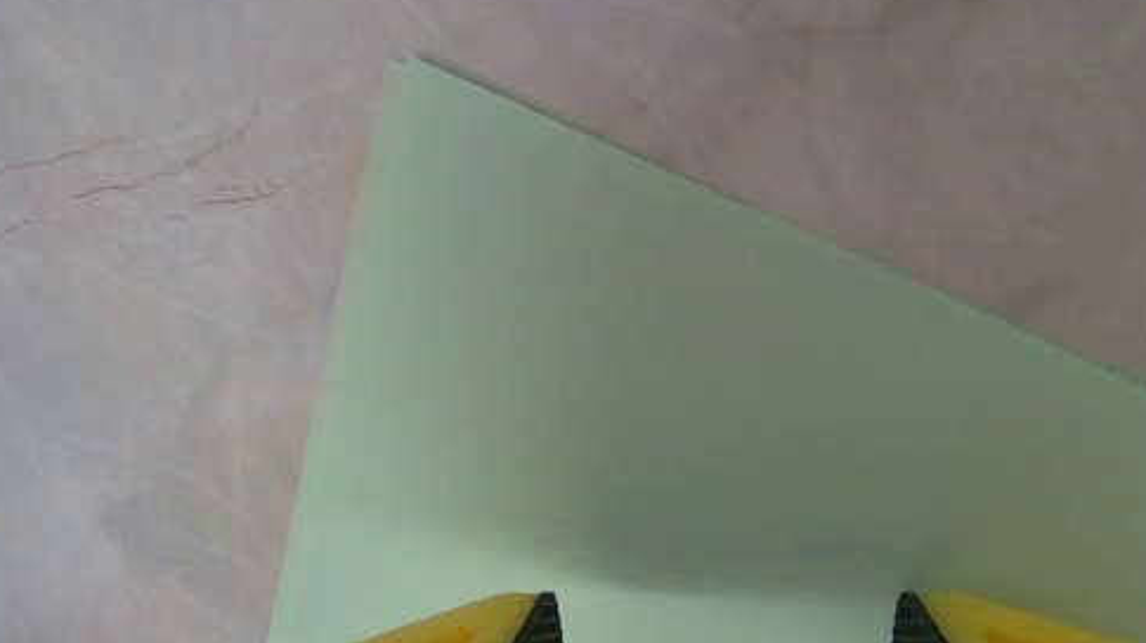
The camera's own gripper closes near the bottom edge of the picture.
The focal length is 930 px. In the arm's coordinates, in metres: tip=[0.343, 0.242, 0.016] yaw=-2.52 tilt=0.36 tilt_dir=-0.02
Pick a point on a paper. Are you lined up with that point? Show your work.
Paper: pixel (747, 405)
Going straight down, the gripper lands at: (743, 605)
Gap right in the image ≈ 0.001 m
Gap up in the image ≈ 0.022 m
Image right, in the arm's axes = (cos(yaw), sin(yaw)) = (cos(-2.52), sin(-2.52)) = (-0.813, -0.582)
Image up, in the arm's axes = (-sin(yaw), cos(yaw)) = (0.582, -0.813)
Move = gap right × image right + gap up × image up = 0.001 × (-0.813, -0.582) + 0.022 × (0.582, -0.813) = (0.012, -0.018) m
Target = tip + move = (0.343, 0.242) + (0.012, -0.018) = (0.355, 0.224) m
Length of the move = √(0.012² + (-0.018)²) = 0.022 m
Lined up (within 0.02 m)? 0.022 ≥ 0.02, so no
